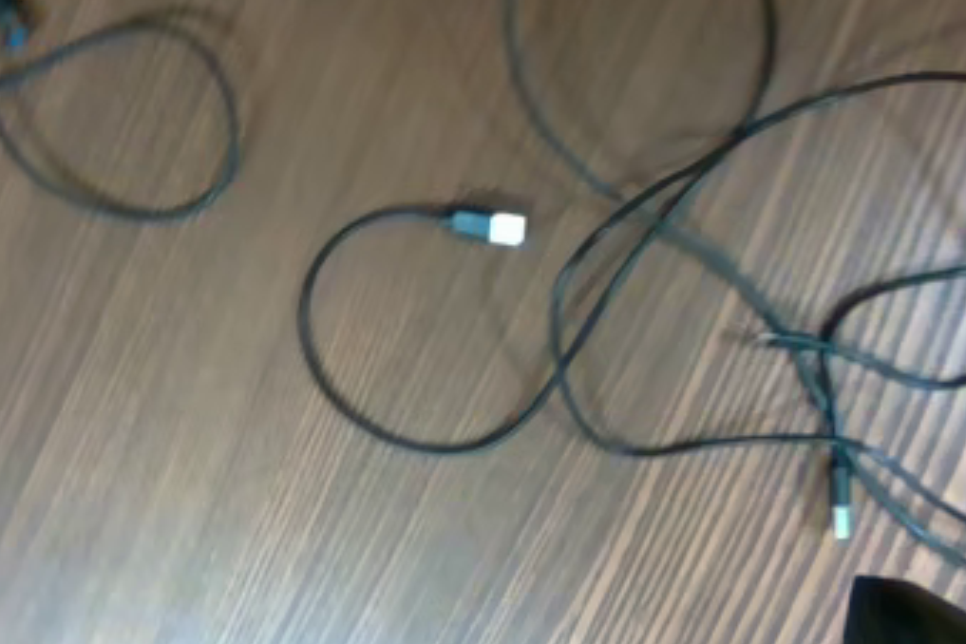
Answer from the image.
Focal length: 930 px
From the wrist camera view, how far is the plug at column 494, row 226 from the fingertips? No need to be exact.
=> 0.31 m.
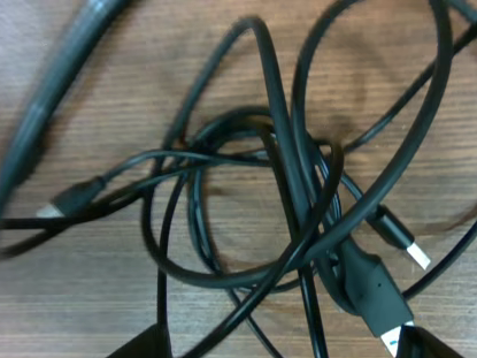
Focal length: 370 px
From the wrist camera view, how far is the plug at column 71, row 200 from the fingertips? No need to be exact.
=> 0.13 m.
